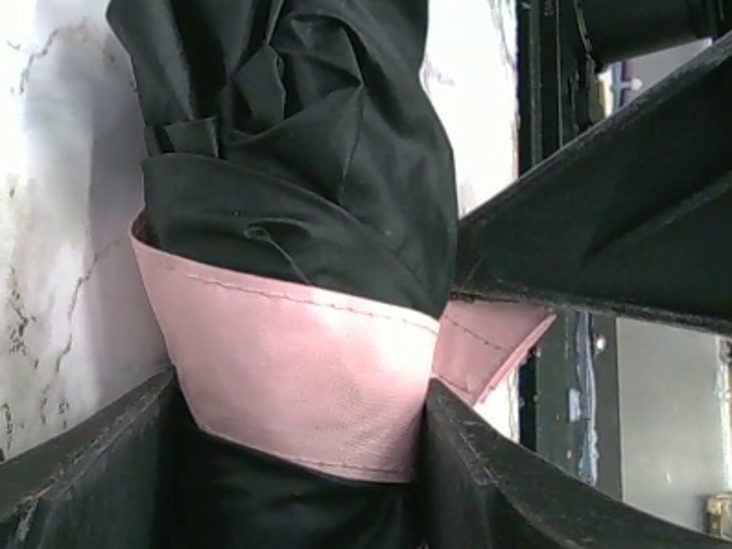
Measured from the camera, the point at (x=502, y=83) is 33.1 cm away.
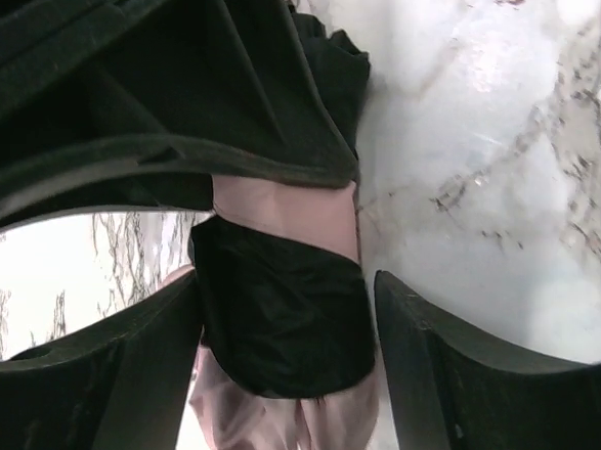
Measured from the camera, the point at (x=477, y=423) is 6.0 cm away.
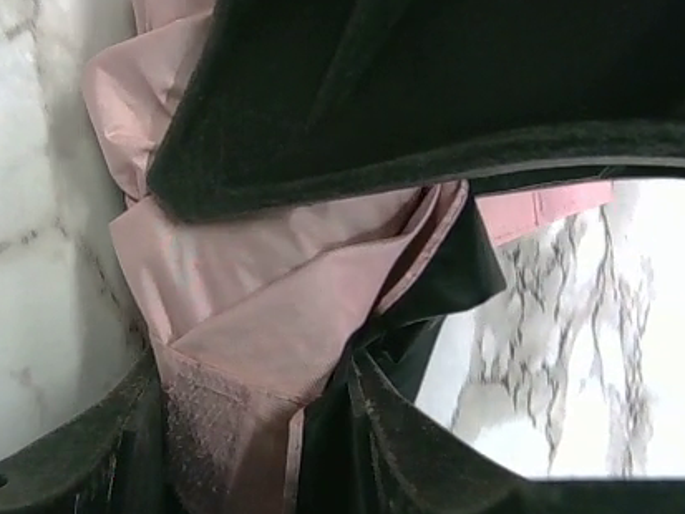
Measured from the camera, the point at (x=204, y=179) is 10.6 cm away.
